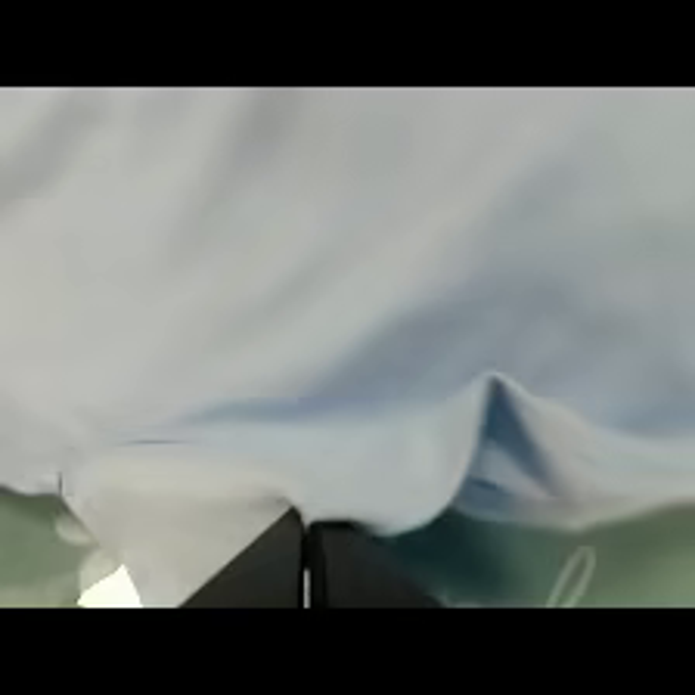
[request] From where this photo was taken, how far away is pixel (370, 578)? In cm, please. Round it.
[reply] 14 centimetres
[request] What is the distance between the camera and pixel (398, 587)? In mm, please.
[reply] 140 millimetres
